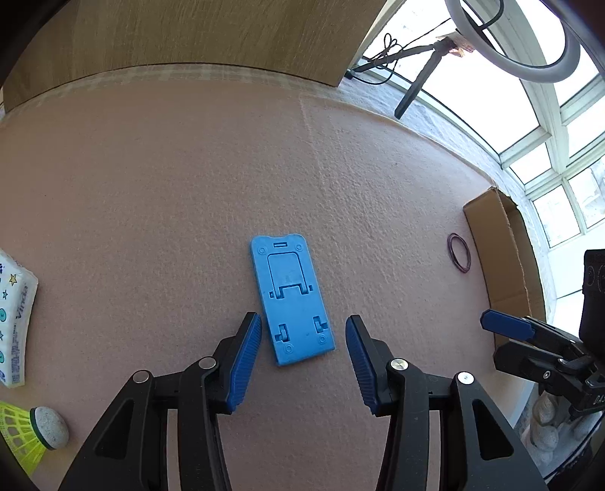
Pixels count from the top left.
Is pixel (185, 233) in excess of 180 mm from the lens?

No

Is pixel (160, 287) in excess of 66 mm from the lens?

Yes

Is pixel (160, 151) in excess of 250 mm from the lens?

No

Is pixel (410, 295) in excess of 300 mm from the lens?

No

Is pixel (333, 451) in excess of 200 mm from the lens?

No

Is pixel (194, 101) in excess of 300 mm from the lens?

No

